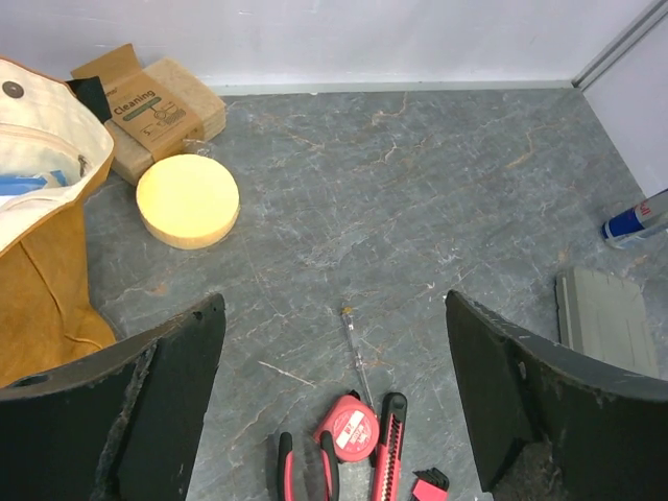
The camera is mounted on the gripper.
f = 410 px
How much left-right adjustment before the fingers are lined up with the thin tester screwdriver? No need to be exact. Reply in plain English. The side offset from the fingertips to the thin tester screwdriver works out to 1 cm right.
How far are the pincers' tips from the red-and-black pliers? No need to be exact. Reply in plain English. Right now, the red-and-black pliers is 31 cm from the gripper tips.
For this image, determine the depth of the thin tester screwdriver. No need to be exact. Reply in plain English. The thin tester screwdriver appears at a camera distance of 49 cm.
